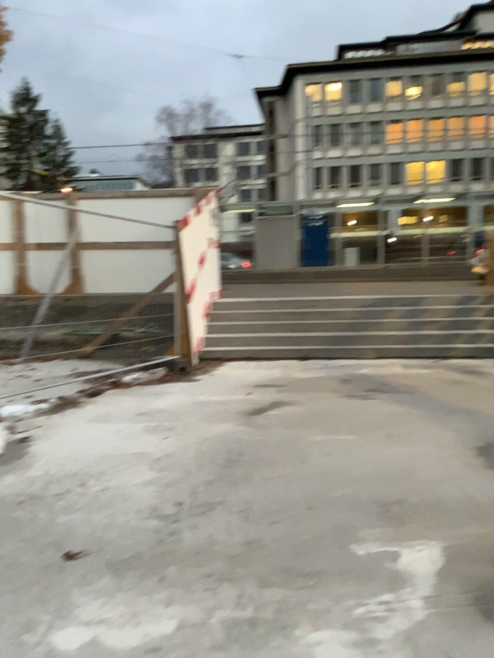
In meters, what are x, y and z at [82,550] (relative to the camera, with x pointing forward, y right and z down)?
(2.78, -0.83, 1.16)

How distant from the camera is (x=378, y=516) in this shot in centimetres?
302

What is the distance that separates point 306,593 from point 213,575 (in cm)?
44

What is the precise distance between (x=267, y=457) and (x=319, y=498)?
715mm

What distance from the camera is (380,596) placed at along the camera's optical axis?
2336 millimetres

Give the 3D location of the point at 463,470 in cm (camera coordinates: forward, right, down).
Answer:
(358, 142, 97)

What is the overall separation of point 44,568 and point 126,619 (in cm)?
62

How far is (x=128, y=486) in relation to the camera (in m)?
3.51

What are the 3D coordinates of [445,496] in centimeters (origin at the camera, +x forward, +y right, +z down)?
(323, 118, 103)

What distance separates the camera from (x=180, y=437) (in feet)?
14.4

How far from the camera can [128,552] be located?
9.00 feet

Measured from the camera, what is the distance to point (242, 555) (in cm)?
269

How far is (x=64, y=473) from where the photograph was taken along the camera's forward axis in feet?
12.3

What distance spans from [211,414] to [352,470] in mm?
1687

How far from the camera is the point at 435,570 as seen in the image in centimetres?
250

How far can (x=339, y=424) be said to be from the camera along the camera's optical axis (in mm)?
4551
